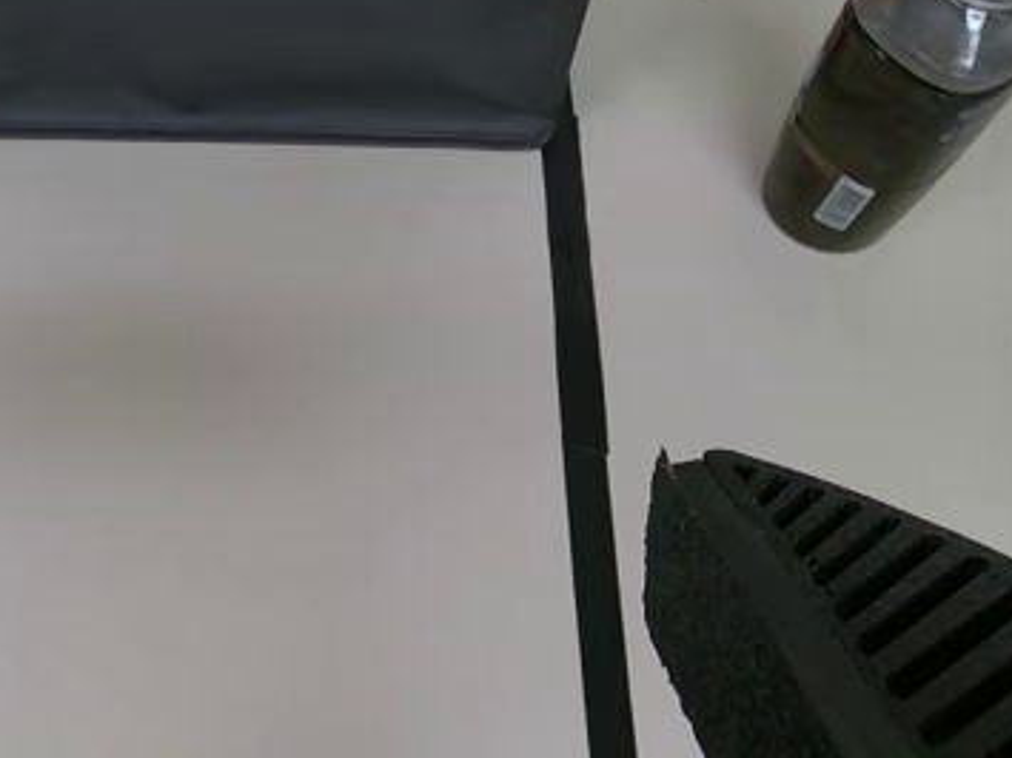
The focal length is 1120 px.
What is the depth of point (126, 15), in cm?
47.4
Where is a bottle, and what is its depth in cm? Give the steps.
Position in the image: (947, 29)
Edge pixels: (850, 1), (990, 122)
Span in the image = √((990 − 850)² + (122 − 1)²) = 185 px
Physical span ≈ 7.1 cm
Distance from the camera = focal length × physical span / span in the image = 1120 × 7.1 / 185 = 43.0 cm
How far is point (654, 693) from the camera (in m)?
0.428
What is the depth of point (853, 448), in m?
0.472
